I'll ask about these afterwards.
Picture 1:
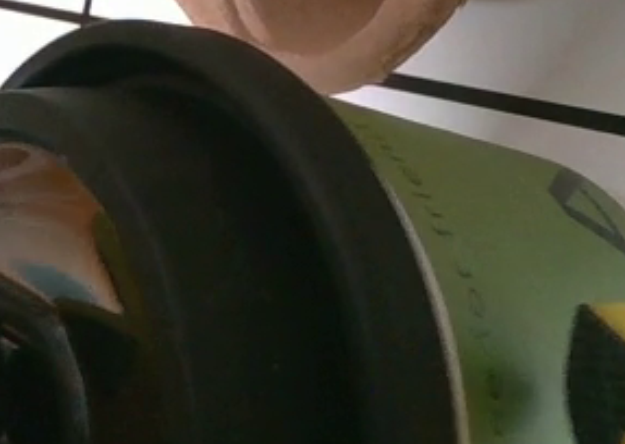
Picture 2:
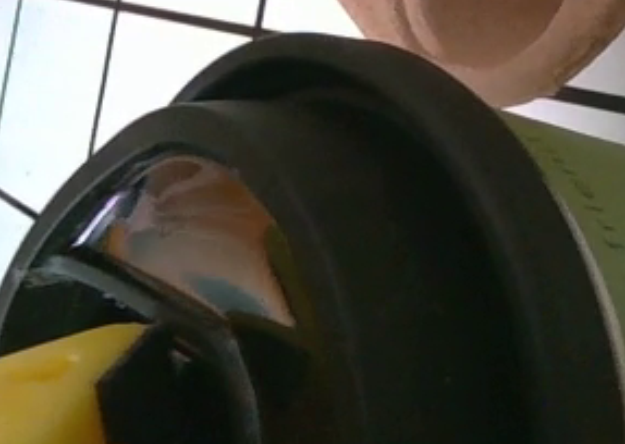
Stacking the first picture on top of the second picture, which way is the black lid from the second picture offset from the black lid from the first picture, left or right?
right
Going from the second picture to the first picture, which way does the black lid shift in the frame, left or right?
left
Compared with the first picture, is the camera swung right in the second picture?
no
